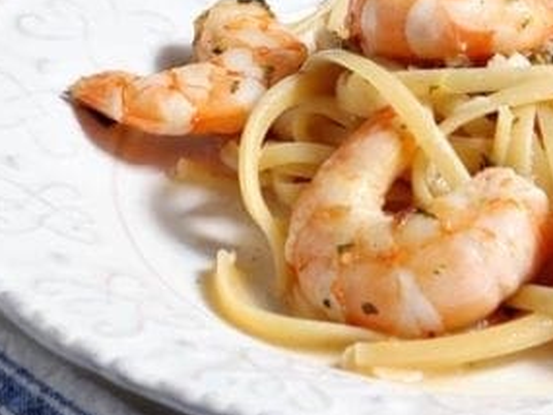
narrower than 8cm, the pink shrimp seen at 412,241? Yes
